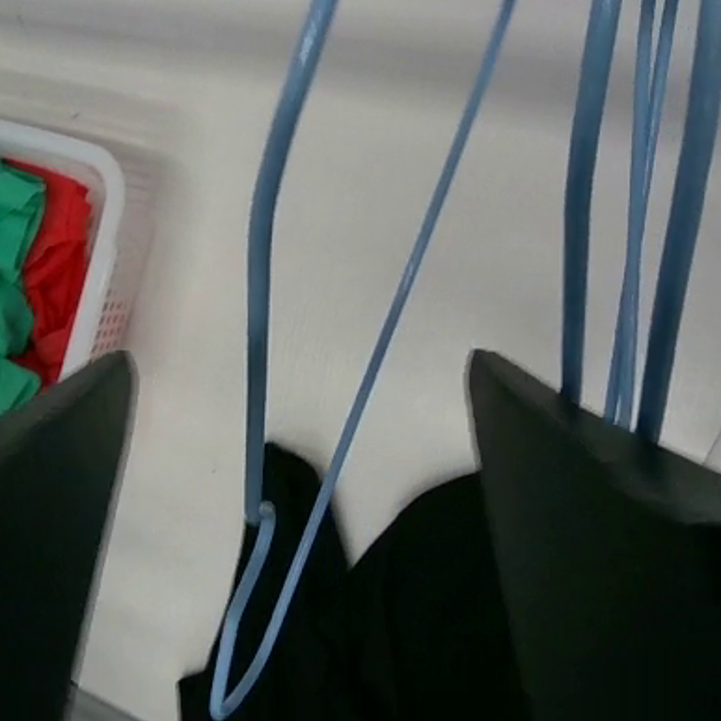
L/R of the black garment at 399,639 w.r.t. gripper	right
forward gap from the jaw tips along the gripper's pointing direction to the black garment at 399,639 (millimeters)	40
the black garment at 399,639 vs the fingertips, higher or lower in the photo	lower
